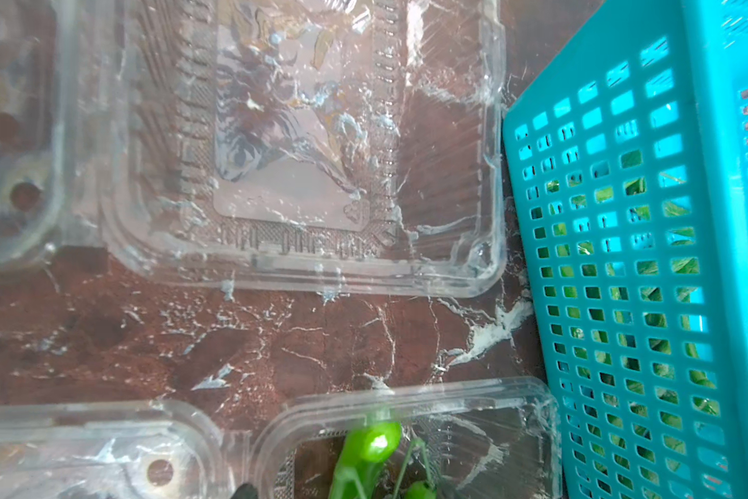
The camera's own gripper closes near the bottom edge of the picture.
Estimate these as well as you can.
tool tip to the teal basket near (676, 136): 164 millimeters
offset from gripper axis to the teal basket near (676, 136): right: 121 millimeters, up: 80 millimeters
